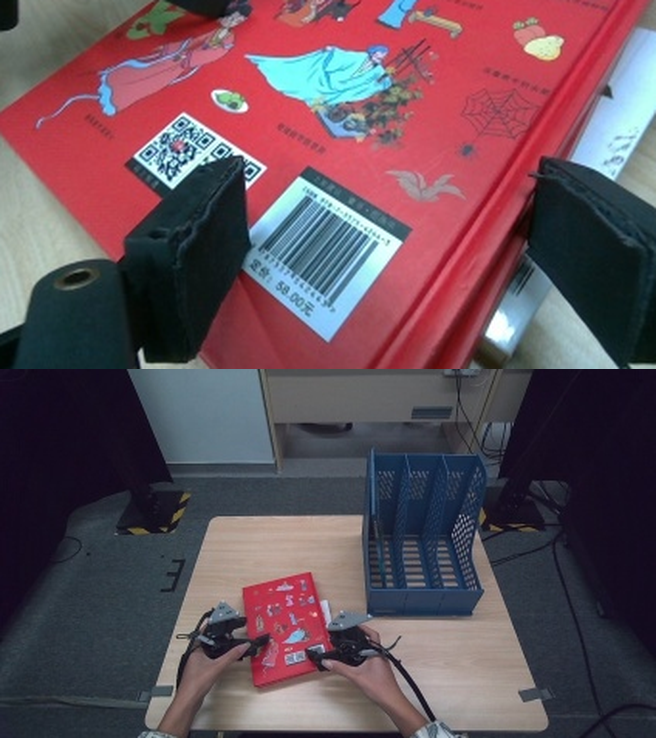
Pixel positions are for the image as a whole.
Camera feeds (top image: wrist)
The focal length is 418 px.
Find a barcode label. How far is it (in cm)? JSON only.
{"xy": [332, 247], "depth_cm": 8.9}
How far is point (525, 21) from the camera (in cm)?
12.2
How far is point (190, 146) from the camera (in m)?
0.116
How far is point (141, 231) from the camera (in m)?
0.063
